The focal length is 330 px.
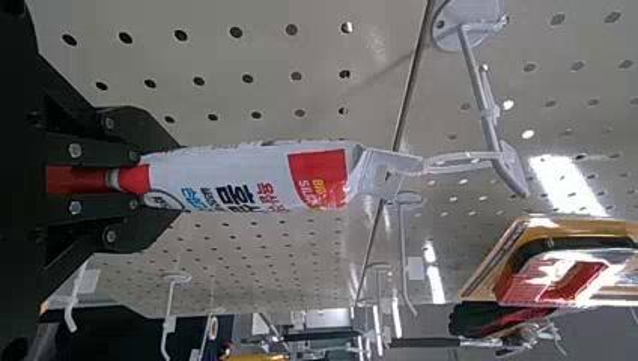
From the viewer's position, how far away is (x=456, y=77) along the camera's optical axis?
0.198m

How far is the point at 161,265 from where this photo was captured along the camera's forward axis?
418 millimetres

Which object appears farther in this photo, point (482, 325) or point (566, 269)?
point (482, 325)

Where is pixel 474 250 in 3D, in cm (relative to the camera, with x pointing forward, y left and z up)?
(42.3, -20.0, -8.6)

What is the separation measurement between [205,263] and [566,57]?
0.411 m

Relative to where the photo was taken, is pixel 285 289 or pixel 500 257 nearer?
pixel 500 257

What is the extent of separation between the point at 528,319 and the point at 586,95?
37.4cm

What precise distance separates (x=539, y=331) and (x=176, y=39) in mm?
671

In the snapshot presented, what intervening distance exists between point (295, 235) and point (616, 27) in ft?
0.984

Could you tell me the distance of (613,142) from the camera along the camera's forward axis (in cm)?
25.3

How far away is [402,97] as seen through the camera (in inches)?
8.23

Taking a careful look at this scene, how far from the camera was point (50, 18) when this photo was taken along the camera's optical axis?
0.160 metres

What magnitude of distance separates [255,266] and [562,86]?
0.375 metres

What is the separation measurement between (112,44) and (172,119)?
56 mm

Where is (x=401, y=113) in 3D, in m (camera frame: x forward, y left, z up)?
(0.222, -0.054, 0.048)

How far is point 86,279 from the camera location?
0.277 m

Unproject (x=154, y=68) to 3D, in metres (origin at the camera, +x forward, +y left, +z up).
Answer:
(0.185, 0.095, 0.066)

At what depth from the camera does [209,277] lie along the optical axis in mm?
460

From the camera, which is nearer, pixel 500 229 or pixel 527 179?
pixel 527 179

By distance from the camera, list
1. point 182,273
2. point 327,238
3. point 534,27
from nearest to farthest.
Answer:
point 534,27
point 327,238
point 182,273

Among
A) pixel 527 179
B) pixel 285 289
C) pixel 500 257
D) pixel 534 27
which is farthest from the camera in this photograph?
pixel 285 289

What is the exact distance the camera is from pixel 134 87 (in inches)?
7.67

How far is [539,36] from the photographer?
0.178 meters
